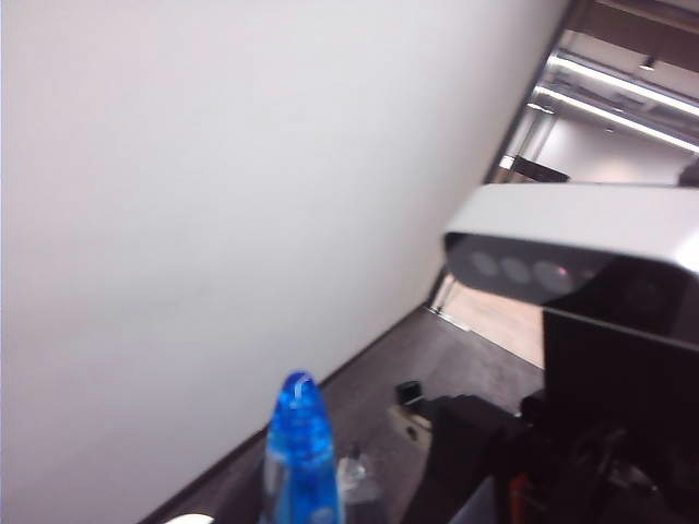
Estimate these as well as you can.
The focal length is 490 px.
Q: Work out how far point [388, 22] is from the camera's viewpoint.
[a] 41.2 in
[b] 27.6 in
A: a
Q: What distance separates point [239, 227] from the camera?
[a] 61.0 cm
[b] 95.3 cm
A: b
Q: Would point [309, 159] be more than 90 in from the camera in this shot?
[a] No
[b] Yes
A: a
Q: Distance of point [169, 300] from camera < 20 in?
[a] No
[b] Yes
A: a
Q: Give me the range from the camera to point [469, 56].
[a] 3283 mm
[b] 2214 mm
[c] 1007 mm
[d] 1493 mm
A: d
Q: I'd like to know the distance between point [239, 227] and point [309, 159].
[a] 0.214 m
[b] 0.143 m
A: a
